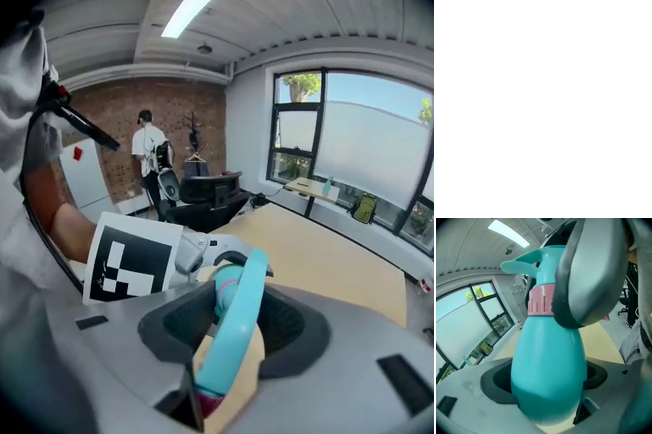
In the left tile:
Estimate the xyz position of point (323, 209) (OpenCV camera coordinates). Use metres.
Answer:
(1.632, -0.120, 1.585)

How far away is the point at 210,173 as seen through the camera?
3.052 m

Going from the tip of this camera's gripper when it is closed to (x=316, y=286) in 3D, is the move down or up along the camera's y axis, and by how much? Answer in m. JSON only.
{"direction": "down", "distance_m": 0.209}

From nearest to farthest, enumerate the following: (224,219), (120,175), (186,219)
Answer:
(186,219), (224,219), (120,175)

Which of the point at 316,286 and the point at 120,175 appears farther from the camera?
the point at 120,175

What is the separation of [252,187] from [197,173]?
1.242 metres

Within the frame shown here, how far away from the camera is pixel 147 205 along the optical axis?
2538mm

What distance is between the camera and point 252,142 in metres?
2.309

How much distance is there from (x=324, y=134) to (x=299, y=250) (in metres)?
2.114

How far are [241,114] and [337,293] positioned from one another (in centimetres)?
309.7

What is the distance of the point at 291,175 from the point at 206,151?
1921mm

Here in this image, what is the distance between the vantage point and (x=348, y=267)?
1.252 ft

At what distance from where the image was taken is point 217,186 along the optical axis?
22.44 inches

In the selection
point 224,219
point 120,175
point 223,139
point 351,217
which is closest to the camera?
point 224,219

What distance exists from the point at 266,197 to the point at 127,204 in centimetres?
279.3

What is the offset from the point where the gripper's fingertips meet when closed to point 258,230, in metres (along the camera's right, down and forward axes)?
(0.220, 0.017, 0.567)

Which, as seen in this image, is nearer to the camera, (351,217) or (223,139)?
(351,217)

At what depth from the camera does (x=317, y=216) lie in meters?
1.703

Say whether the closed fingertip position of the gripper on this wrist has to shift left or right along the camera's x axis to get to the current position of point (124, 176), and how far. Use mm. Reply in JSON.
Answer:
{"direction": "left", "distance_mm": 1702}

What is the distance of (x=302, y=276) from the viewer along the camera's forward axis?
0.406 meters

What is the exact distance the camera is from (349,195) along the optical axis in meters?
1.384

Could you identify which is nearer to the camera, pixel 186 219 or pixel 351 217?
pixel 186 219

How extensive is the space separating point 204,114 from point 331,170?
266.0cm

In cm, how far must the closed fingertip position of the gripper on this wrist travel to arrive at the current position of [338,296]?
52.8

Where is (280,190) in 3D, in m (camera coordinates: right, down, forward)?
(1.175, -0.511, 2.202)

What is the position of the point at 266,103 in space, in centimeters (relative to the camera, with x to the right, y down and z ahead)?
(81.5, -204.4, 175.6)

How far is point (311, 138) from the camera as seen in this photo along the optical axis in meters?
1.594
